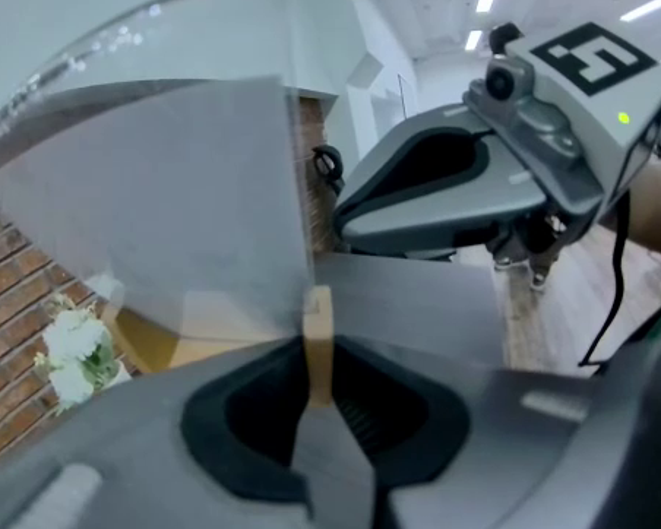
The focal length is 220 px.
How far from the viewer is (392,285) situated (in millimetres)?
663

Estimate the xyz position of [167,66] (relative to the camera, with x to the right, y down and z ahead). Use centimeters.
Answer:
(-39.3, -47.4, 31.7)

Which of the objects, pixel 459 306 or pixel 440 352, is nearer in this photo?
pixel 440 352

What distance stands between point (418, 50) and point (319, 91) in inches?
196.11

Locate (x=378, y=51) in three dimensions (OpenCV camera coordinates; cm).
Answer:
(33.0, -126.9, 96.8)

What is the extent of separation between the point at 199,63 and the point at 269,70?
30.3cm

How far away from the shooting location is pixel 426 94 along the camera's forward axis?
391.6 centimetres

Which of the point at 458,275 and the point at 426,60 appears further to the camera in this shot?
the point at 426,60

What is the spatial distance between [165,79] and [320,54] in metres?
0.92

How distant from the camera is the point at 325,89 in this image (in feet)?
3.03

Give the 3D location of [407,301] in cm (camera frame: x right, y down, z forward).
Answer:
(20.7, 10.3, 59.4)

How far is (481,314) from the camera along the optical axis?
0.50m

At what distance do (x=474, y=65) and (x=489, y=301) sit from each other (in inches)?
226.06

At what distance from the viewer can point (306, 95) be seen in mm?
897

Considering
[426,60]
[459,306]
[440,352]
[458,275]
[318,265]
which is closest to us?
[440,352]

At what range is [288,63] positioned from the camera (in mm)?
671

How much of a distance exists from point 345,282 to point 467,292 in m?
0.35

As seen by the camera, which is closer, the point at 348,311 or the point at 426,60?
the point at 348,311

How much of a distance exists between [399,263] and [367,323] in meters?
0.28

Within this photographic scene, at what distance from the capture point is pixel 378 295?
2.097ft

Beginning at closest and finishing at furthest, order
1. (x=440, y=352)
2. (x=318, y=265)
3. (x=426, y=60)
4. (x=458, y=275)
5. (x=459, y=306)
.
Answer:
(x=440, y=352) < (x=459, y=306) < (x=458, y=275) < (x=318, y=265) < (x=426, y=60)

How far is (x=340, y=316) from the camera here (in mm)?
598

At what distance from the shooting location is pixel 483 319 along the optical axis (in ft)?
1.59
